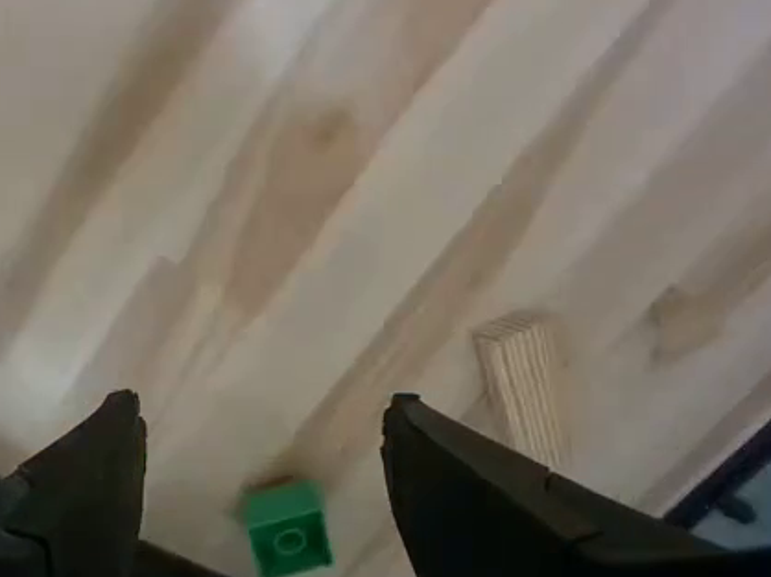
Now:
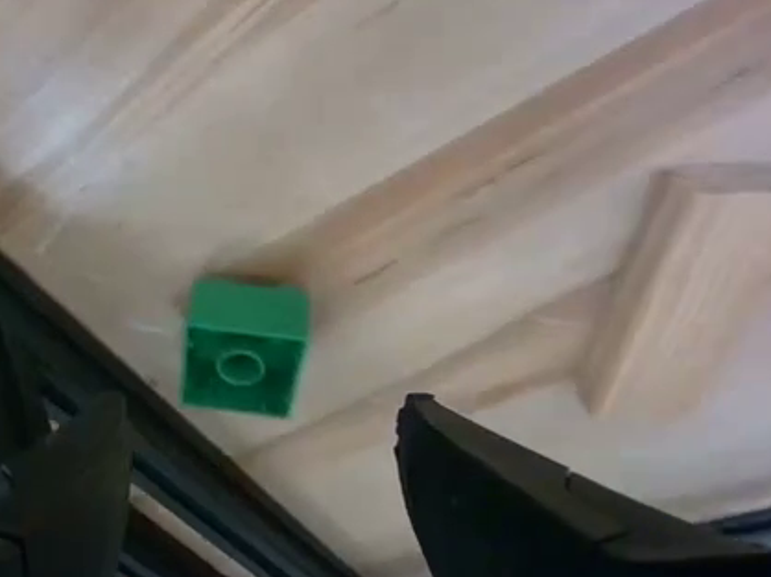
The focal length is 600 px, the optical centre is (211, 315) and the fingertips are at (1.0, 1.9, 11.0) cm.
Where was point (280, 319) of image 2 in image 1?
[301, 501]
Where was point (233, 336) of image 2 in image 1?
[277, 524]
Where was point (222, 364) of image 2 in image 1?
[278, 544]
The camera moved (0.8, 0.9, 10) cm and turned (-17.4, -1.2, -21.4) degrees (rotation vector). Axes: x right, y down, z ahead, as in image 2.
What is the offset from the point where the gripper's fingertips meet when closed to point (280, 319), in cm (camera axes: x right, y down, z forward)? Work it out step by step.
In image 1: (301, 501)
Lens distortion: small
Without the rotation = (301, 501) rotated by (17.4, 1.2, 21.4) degrees = (271, 338)
Shift in y = 338 - 319 = 19 px
Pixels from centre = 338 - 315 = 23 px
Depth = (focal length * move down - pixels from centre * move ahead) / shift = (600 * 0.9 - 23 * 10) / 19 = (540 - 230) / 19 = 310 / 19 = 16.3 cm
Right of the camera = (x - centre x) * depth / focal length = (280 - 211) * 16.3 / 600 = 1.9 cm
Down from the camera = (y - centre y) * depth / focal length = (319 - 315) * 16.3 / 600 = 0.1 cm
Offset = (right, down, depth) - fingertips = (1.9, 0.1, 16.3) - (1.0, 1.9, 11.0) = (0.9, -1.8, 5.3) cm
Is that point where the fingertips would close? no
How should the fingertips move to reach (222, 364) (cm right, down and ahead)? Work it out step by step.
In image 1: (278, 544)
Lens distortion: small
Without the rotation = (278, 544) rotated by (17.4, 1.2, 21.4) degrees = (236, 366)
Shift in x = 236 - 222 = 14 px
Pixels from centre = 236 - 211 = 25 px
Depth = (focal length * move right - pixels from centre * move ahead) / shift = (600 * 0.8 - 25 * 10) / 14 = (480 - 250) / 14 = 230 / 14 = 16.4 cm
Right of the camera = (x - centre x) * depth / focal length = (222 - 211) * 16.4 / 600 = 0.3 cm
Down from the camera = (y - centre y) * depth / focal length = (364 - 315) * 16.4 / 600 = 1.3 cm
Offset = (right, down, depth) - fingertips = (0.3, 1.3, 16.4) - (1.0, 1.9, 11.0) = (-0.7, -0.6, 5.4) cm
Is that point where the fingertips would close? no
